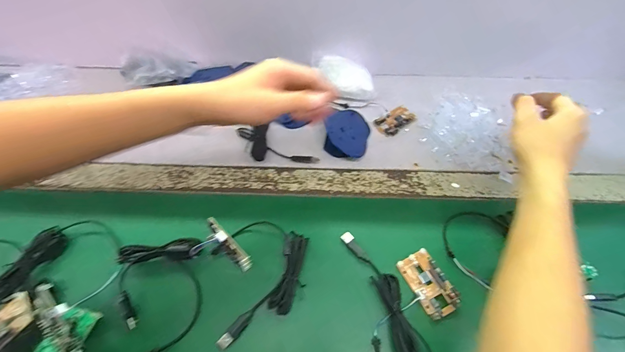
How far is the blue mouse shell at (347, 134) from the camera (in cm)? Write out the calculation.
Edge pixels: (347, 109), (347, 157)
True size ≈ 8.3 cm
Size in pixels = 157 − 109 = 48 px
Focal length ≈ 290 px
Distance from the camera = focal length × true size / size in pixels = 290 × 8.3 / 48 = 50.1 cm
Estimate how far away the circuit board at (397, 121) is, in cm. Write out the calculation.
Edge pixels: (379, 131), (412, 112)
True size ≈ 6.8 cm
Size in pixels = √((412 − 379)² + (131 − 112)²) = 38 px
Distance from the camera = focal length × true size / size in pixels = 290 × 6.8 / 38 = 51.9 cm
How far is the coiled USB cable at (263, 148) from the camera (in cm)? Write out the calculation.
Edge pixels: (236, 129), (319, 160)
True size ≈ 14.8 cm
Size in pixels = √((319 − 236)² + (160 − 129)²) = 89 px
Distance from the camera = focal length × true size / size in pixels = 290 × 14.8 / 89 = 48.2 cm
